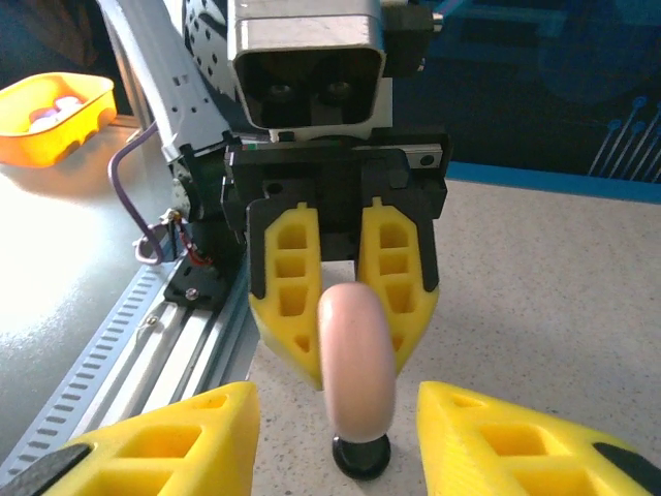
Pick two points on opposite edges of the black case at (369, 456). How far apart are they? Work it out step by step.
Physical size ≈ 4.6 cm
Edges: (334, 458), (389, 456)
Size in the image = √((389 − 334)² + (458 − 456)²) = 55 px
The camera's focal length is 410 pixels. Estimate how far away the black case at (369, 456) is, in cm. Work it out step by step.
Distance = focal length × physical size / size in the image = 410 × 4.6 / 55 = 34.3 cm
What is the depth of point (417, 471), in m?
0.336
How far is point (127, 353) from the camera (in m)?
0.405
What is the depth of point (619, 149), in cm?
68.6
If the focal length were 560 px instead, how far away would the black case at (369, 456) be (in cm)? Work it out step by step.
Distance = focal length × physical size / size in the image = 560 × 4.6 / 55 = 46.8 cm
